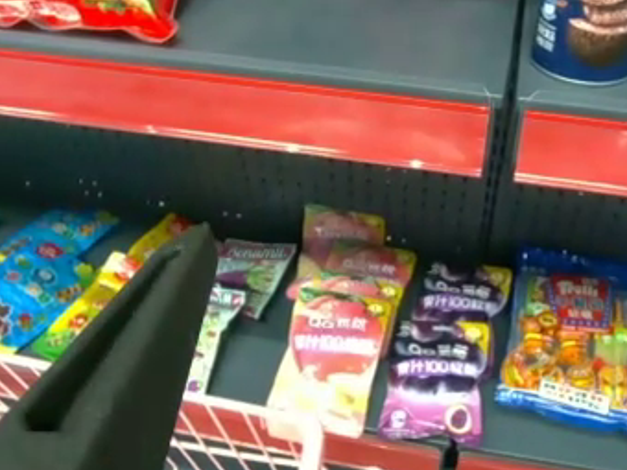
Query: Is the gap between the camera and point column 620, row 159 smaller than 9 in? Yes or no?
Result: No.
Query: What's the z-distance of point column 316, row 30 from the camera?
Result: About 16.1 in.
Query: How far off is point column 117, row 142 from whoever took this picture?
Result: About 33.1 in.
Query: Compare the depth of point column 522, row 104 and point column 251, row 192. Which is farther?
Result: Point column 251, row 192.
Query: For this image, determine the depth of point column 581, row 225.
Result: About 28.0 in.
Query: is point column 50, row 330 closer than 24 in to the camera
Yes or no?
Result: No.
